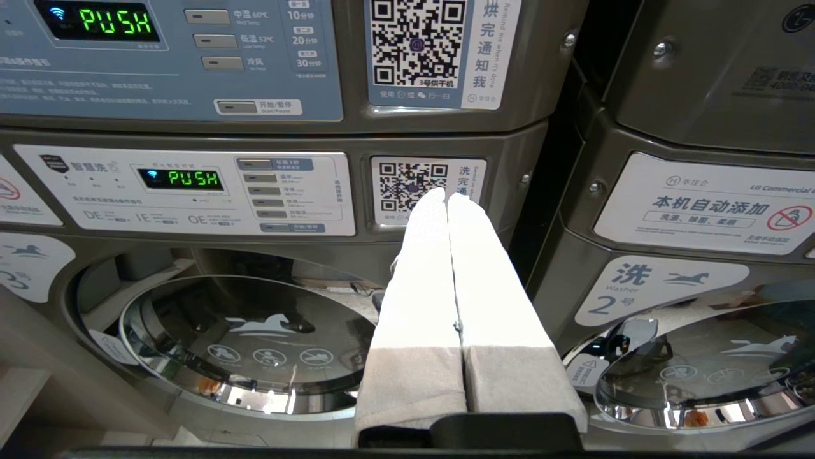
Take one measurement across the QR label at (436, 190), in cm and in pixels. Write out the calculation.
Actual span ≈ 9.8 cm
Endpoints: (373, 190), (481, 190)
Span in pixels = 481 − 373 = 108 px
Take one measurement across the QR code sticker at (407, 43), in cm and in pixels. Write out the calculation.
Actual span ≈ 6.1 cm
Endpoints: (371, 43), (462, 43)
Span in pixels = 462 − 371 = 91 px
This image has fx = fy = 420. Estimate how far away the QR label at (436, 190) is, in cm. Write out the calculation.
Distance = focal length × actual span ÷ span in pixels = 420 × 9.8 ÷ 108 = 38.1 cm
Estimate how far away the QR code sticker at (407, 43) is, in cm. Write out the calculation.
Distance = focal length × actual span ÷ span in pixels = 420 × 6.1 ÷ 91 = 28.2 cm
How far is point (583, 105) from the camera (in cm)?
39.8
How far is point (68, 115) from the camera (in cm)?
32.0
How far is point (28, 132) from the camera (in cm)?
34.0
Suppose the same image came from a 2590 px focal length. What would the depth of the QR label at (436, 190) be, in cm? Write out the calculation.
Distance = focal length × actual span ÷ span in pixels = 2590 × 9.8 ÷ 108 = 235.0 cm
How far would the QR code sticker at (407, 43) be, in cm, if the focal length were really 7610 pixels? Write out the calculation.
Distance = focal length × actual span ÷ span in pixels = 7610 × 6.1 ÷ 91 = 510.1 cm
